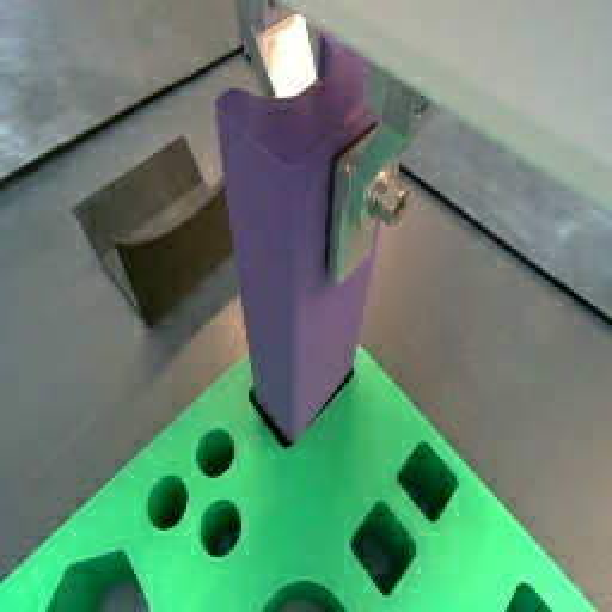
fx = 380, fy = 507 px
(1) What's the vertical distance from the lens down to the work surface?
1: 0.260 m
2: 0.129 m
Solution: 1
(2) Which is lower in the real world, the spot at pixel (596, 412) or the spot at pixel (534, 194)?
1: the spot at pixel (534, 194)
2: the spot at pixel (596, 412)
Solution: 2
